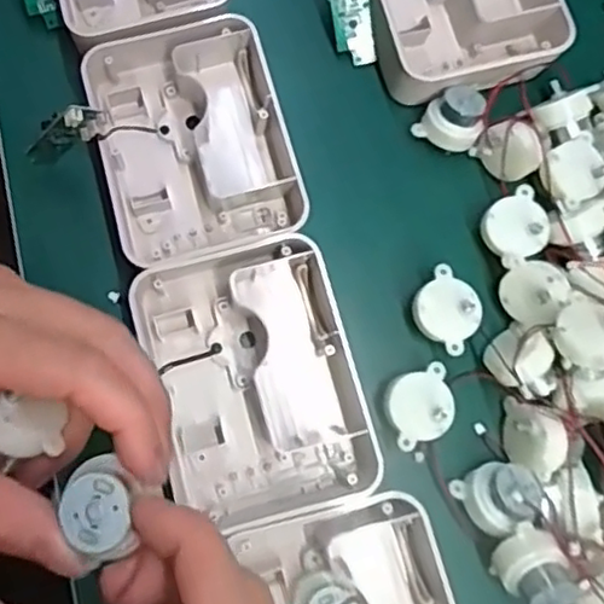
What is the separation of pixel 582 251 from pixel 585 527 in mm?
133

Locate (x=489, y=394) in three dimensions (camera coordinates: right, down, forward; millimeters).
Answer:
(96, 45, 415)

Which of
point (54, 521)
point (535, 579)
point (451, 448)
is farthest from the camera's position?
point (451, 448)

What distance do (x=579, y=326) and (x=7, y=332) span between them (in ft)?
0.893

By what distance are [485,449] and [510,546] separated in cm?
4.8

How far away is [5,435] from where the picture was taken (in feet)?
0.806

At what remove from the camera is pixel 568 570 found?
0.375 metres

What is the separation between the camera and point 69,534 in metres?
0.236

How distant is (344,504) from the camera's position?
36.0 cm

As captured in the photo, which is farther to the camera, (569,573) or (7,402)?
(569,573)

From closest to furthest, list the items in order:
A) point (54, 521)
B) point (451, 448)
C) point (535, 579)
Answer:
point (54, 521) < point (535, 579) < point (451, 448)

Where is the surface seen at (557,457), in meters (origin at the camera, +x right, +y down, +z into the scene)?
(0.118, 0.070, 0.385)

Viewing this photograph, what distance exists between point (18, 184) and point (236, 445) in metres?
0.206

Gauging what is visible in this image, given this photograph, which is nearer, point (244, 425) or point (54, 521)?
point (54, 521)

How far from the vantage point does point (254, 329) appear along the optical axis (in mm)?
397

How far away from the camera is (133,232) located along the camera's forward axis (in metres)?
0.400

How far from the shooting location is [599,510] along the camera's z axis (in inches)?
15.16

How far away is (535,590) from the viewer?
37.1 cm

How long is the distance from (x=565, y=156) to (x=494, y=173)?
37mm

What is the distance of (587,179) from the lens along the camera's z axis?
41.0 cm

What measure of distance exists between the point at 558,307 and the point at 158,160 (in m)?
0.223

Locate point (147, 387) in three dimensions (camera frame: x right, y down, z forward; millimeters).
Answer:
(-54, 29, 257)
